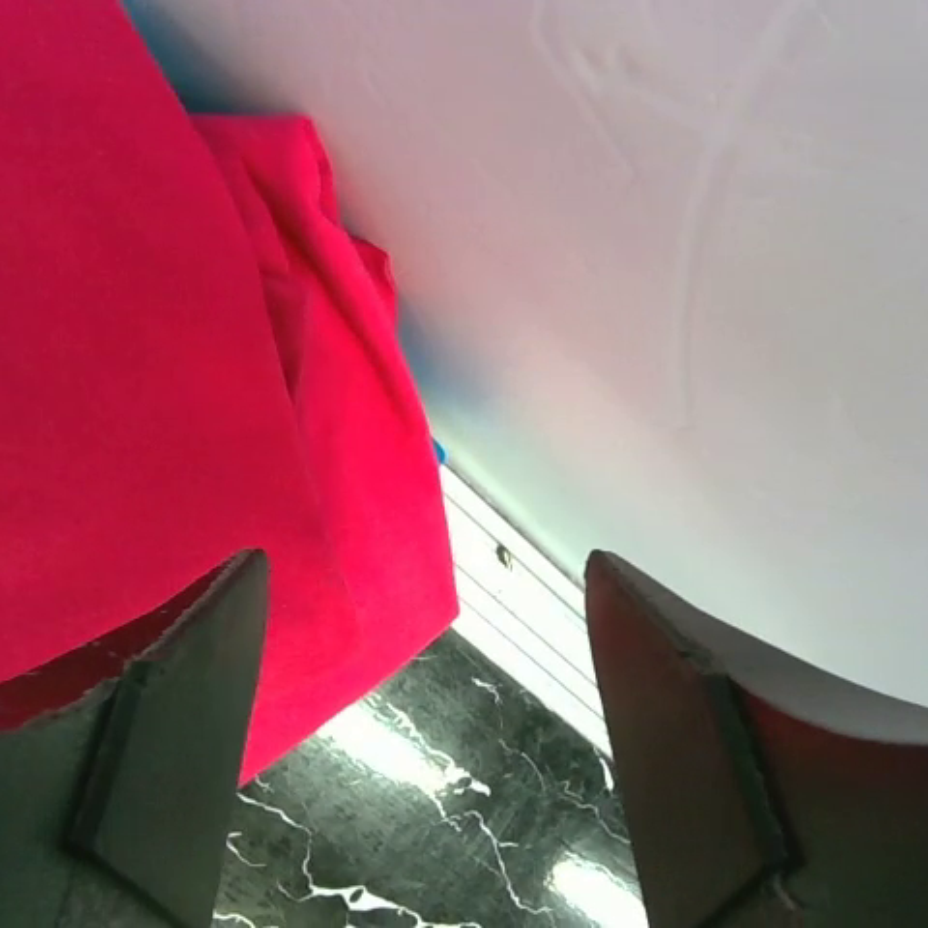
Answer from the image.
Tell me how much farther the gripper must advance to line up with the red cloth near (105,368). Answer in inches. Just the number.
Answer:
2.4
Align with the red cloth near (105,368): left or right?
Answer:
left
